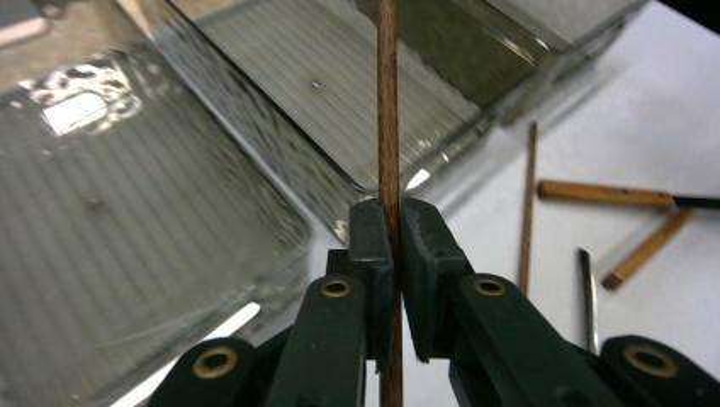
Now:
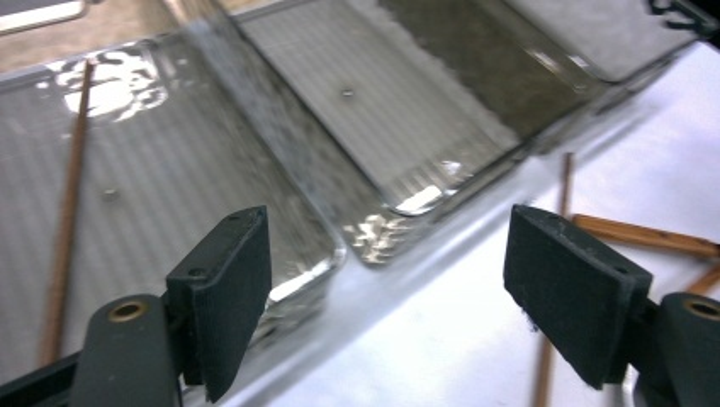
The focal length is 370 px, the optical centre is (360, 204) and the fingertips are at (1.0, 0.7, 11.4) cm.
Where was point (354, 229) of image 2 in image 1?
[329, 211]
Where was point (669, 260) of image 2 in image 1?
[632, 214]
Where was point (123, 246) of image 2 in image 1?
[110, 250]
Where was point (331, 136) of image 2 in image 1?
[298, 127]
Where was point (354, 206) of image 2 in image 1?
[326, 190]
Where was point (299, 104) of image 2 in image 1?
[264, 99]
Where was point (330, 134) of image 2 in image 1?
[296, 126]
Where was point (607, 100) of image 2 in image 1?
[562, 68]
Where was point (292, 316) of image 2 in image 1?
[275, 298]
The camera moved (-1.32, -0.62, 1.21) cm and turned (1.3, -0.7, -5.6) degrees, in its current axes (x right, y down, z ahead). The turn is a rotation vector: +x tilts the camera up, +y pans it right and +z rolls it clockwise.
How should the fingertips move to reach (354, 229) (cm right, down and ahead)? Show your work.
In image 1: (329, 211)
Lens distortion: small
Corrected for the turn = (329, 211) rotated by (-1.3, 0.7, 5.6) degrees = (333, 217)
Disparity in x = 333 - 354 = -21 px
Pixels from centre = 333 - 360 = -27 px
Depth = (focal length × move right - pixels from centre × move ahead) / disparity = (370 × (-1.32) - (-27) × 1.21) / (-21) = (-488.4 - (-32.67)) / (-21) = -455.73 / (-21) = 21.7 cm
Right of the camera = (x - centre x) × depth / focal length = (354 - 360) × 21.7 / 370 = -0.4 cm
Down from the camera = (y - centre y) × depth / focal length = (229 - 204) × 21.7 / 370 = 1.5 cm
From the fingertips = (right, down, depth) - fingertips = (-0.4, 1.5, 21.7) - (1.0, 0.7, 11.4) = (-1.4, 0.8, 10.3) cm
Would the fingertips close on that exact spot? no
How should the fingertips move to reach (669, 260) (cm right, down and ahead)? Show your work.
In image 1: (632, 214)
Lens distortion: small
Corrected for the turn = (632, 214) rotated by (-1.3, 0.7, 5.6) degrees = (637, 250)
Disparity in x = 637 - 669 = -32 px
Pixels from centre = 637 - 360 = 277 px
Depth = (focal length × move right - pixels from centre × move ahead) / disparity = (370 × (-1.32) - 277 × 1.21) / (-32) = (-488.4 - 335.17) / (-32) = -823.57 / (-32) = 25.7 cm
Right of the camera ≈ 21.8 cm
Down from the camera ≈ 4.0 cm
From the fingertips = (right, down, depth) - fingertips = (21.8, 4.0, 25.7) - (1.0, 0.7, 11.4) = (20.8, 3.3, 14.3) cm
Would the fingertips close on that exact spot? no
